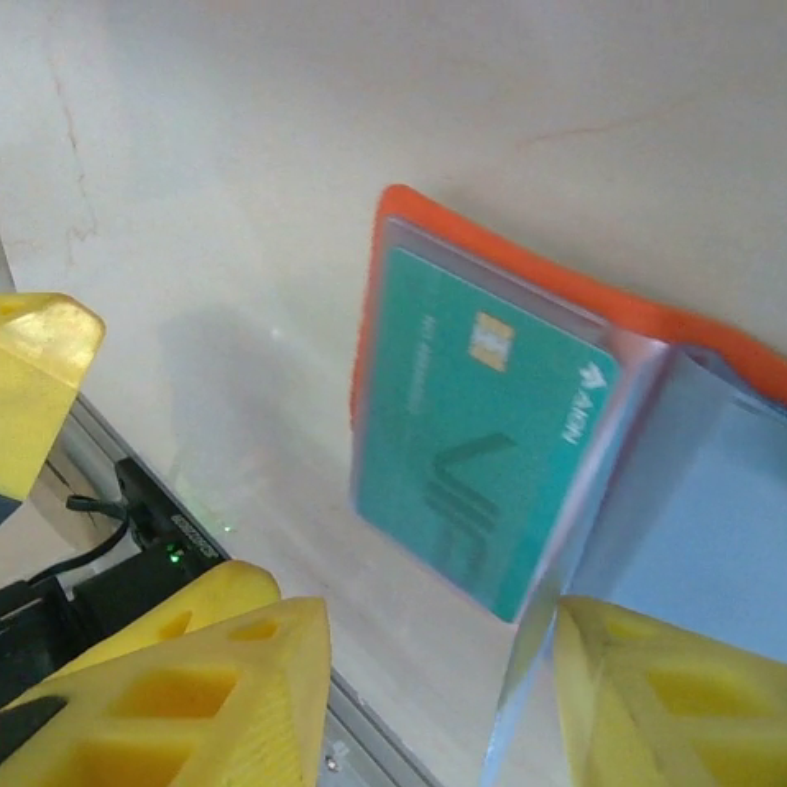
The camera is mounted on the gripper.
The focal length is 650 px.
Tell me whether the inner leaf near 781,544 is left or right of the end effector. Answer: Right.
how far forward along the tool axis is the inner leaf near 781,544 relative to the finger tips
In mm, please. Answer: The inner leaf near 781,544: 17 mm.
